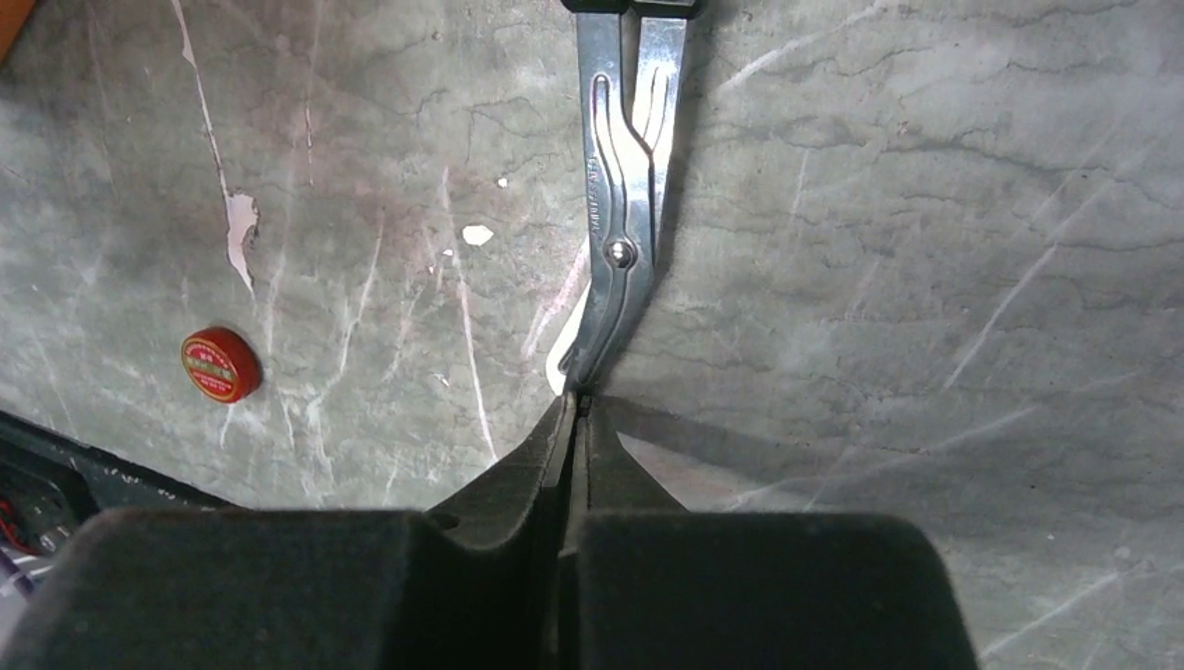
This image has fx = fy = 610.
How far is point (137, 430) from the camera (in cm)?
25.4
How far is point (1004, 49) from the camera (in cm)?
9.2
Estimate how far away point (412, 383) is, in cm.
17.5
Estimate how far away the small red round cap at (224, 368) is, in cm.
19.3
